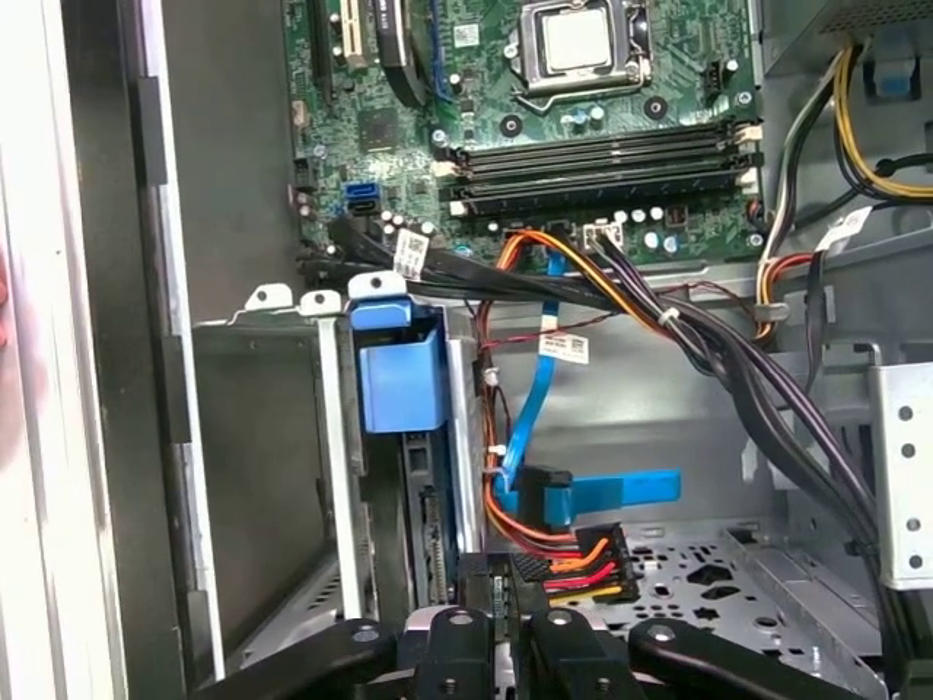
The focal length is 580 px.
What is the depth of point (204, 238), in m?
0.209
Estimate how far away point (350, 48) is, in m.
0.301
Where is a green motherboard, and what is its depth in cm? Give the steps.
Location: (357, 134)
Opposite edges: (293, 131), (760, 131)
Span in the image = 760 − 293 = 467 px
Real span ≈ 24.2 cm
Depth = focal length × real span / span in the image = 580 × 24.2 / 467 = 30.1 cm
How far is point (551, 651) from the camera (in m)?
0.099
